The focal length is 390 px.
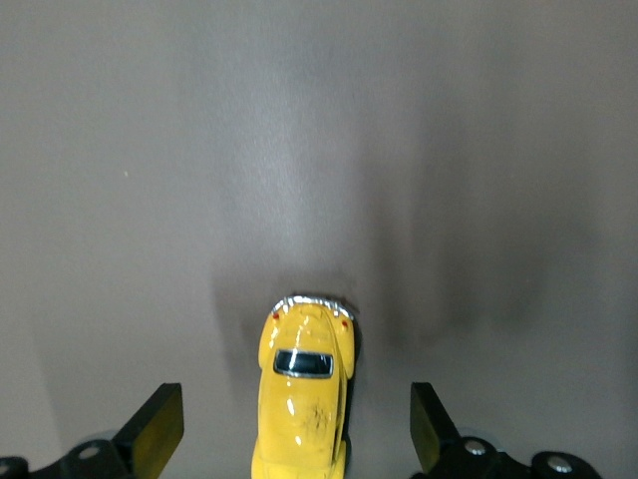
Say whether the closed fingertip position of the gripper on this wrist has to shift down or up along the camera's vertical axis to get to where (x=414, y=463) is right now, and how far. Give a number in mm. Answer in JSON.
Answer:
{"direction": "down", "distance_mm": 53}

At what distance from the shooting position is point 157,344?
0.20 m

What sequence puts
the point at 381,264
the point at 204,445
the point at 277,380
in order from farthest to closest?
the point at 204,445 → the point at 381,264 → the point at 277,380

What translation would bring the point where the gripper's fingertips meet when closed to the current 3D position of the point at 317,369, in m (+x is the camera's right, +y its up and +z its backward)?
(0.008, 0.009, 0.000)

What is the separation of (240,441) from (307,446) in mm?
62

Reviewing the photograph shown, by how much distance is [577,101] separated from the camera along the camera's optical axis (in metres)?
0.17

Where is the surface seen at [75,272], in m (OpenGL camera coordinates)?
(-0.129, -0.015, -0.200)

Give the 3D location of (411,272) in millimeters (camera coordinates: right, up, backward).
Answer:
(42, -14, -184)

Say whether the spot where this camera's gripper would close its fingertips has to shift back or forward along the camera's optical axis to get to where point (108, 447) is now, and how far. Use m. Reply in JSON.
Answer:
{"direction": "back", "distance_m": 0.058}

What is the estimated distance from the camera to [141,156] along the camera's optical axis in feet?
0.61

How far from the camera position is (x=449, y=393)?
0.634 ft

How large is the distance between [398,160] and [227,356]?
13.0cm

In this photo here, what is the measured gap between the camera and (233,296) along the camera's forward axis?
0.19 metres

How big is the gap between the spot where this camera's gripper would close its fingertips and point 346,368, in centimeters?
2.4

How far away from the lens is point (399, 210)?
0.590 feet

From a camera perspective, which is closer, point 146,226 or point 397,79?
point 397,79

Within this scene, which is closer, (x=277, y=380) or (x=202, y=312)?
(x=277, y=380)

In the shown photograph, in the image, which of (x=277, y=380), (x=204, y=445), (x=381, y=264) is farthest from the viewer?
(x=204, y=445)

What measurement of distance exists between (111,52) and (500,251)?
0.20 meters

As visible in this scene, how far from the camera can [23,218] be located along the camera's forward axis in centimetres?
19.7

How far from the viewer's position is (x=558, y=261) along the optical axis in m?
0.18

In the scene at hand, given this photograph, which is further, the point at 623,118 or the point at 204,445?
the point at 204,445

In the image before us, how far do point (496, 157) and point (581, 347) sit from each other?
0.10 metres

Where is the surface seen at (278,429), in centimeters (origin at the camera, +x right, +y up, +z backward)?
(-1.9, -7.9, -16.4)

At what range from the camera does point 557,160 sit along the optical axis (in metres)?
0.17

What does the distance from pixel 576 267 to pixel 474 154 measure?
72mm

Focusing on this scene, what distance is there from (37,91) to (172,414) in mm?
165
